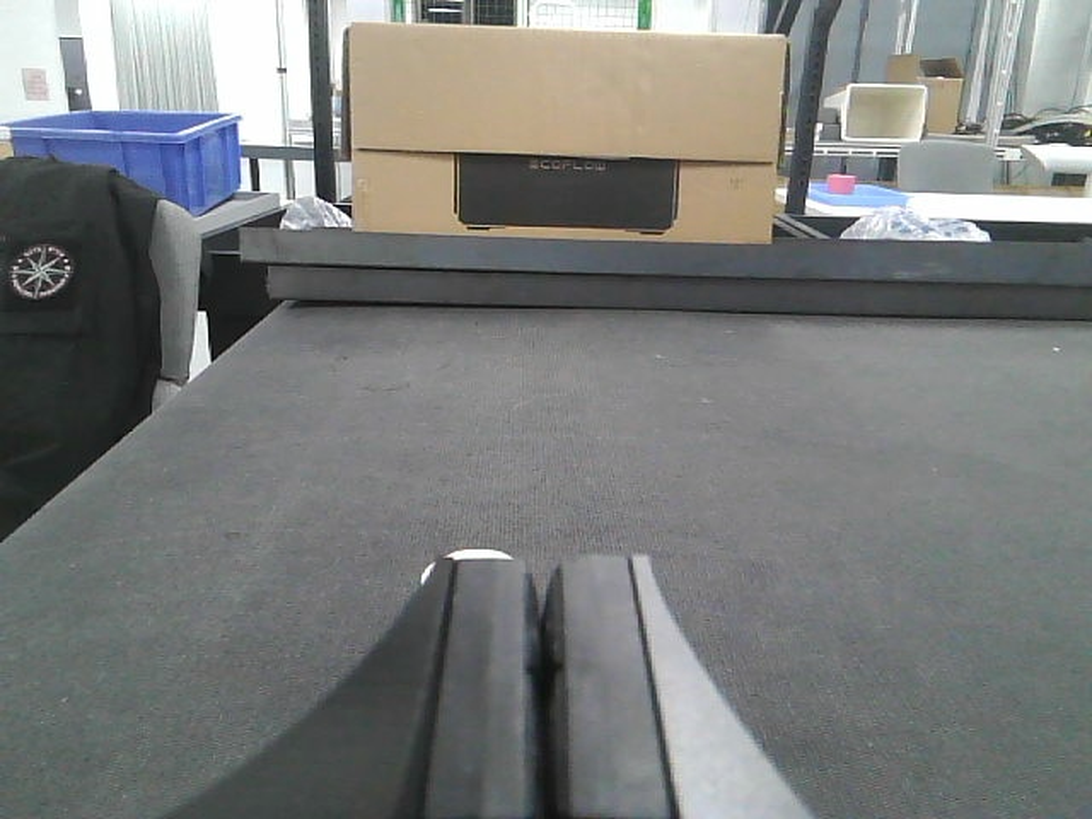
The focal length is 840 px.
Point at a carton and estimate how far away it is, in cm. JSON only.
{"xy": [563, 128], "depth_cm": 89.1}
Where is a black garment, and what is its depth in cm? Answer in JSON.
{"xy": [60, 326], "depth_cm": 100.8}
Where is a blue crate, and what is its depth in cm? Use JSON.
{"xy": [128, 152], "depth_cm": 141.4}
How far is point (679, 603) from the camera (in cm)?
40.8
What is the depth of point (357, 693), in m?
0.082
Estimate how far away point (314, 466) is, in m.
0.547
